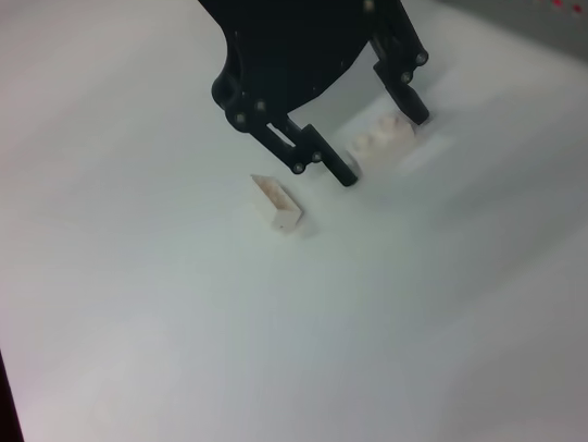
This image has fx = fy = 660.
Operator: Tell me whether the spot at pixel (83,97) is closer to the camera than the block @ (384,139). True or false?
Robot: false
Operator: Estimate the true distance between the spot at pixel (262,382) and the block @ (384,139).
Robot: 133 mm
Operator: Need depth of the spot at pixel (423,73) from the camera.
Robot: 344 mm
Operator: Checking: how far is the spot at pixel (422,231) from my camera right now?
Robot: 293 mm
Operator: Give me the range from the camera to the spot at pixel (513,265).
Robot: 267 mm
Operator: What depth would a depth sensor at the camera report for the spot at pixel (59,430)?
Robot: 323 mm
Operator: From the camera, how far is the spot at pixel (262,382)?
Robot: 288 mm
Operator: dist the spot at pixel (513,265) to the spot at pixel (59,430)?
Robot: 227 mm
